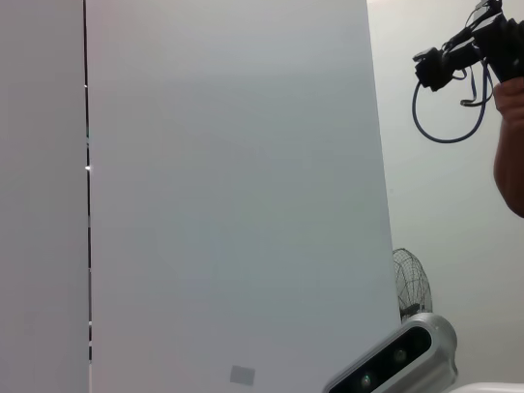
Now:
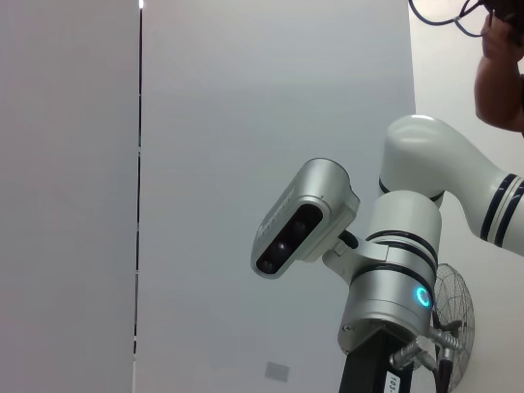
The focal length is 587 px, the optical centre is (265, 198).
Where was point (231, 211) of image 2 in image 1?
[188, 209]
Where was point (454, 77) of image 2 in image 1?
[407, 63]
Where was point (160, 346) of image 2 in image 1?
[116, 354]
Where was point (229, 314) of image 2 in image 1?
[190, 317]
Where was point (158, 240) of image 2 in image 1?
[110, 242]
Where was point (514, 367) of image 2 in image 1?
[471, 347]
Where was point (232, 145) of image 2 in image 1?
[187, 139]
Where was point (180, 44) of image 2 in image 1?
[127, 31]
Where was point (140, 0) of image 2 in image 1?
out of view
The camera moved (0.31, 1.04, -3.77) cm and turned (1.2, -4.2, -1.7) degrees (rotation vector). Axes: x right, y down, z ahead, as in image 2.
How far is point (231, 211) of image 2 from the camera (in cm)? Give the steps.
Same point in image 1: (188, 209)
Lens distortion: small
With the camera's turn undone = (188, 209) rotated by (-1.2, 4.2, 1.7) degrees = (231, 220)
Disparity in y = 220 - 211 = 9 px, too small to triangulate
Depth by eye ≈ 86.1 cm
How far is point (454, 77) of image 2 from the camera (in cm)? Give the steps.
Same point in image 1: (407, 63)
Lens distortion: small
With the camera's turn undone = (407, 63) rotated by (-1.2, 4.2, 1.7) degrees = (457, 78)
Disparity in x = 457 - 454 = 3 px, too small to triangulate
Depth by eye ≈ 280.5 cm
